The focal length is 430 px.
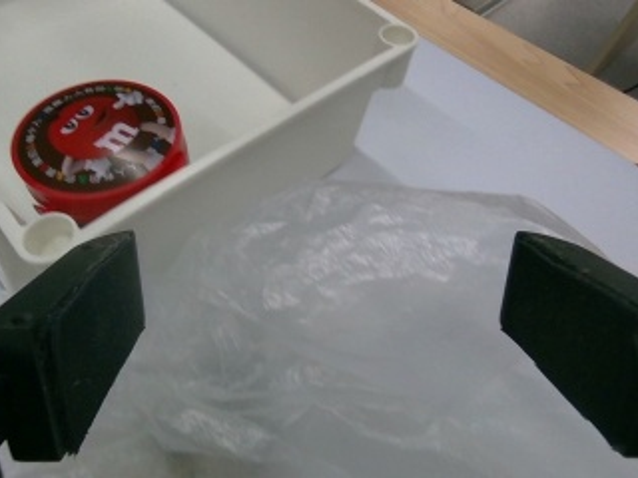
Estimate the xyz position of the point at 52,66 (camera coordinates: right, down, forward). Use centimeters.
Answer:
(-18.6, -12.1, 29.2)

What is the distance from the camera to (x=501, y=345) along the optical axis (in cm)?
21.0

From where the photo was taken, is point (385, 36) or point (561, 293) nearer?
point (561, 293)

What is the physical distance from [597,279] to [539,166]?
0.753 ft

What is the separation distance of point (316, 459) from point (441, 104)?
0.24 metres

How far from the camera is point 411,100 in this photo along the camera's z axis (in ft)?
1.00

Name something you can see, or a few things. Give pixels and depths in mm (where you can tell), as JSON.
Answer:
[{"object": "crumpled clear plastic bag", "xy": [345, 329]}, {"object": "round red candy tub", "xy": [96, 150], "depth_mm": 159}]

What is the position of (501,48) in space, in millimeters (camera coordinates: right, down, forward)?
(157, -164, 379)

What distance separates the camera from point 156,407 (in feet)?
0.58

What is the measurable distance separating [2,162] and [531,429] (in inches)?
12.28

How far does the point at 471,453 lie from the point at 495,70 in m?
0.30

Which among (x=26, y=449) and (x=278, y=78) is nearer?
(x=26, y=449)

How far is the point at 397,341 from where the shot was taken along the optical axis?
20.7 cm

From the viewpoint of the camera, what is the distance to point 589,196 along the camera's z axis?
10.64 inches

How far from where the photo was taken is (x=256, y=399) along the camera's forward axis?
0.18 meters

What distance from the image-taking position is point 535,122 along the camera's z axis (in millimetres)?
302

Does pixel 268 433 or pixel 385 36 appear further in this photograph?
pixel 385 36

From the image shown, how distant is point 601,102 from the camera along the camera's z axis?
351 mm
